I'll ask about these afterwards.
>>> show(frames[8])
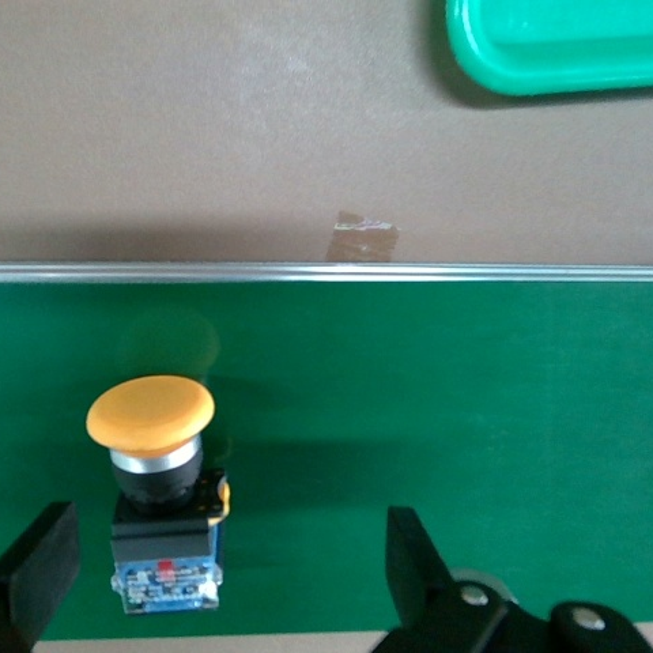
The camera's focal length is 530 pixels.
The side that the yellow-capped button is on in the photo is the left.
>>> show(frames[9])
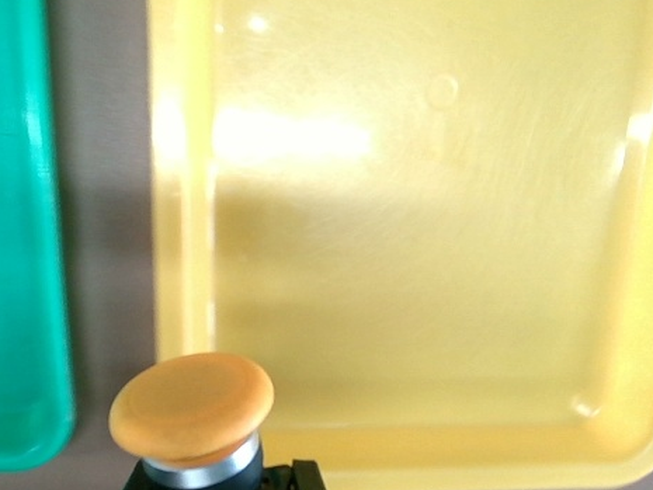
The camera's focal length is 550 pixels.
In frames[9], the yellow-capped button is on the left.
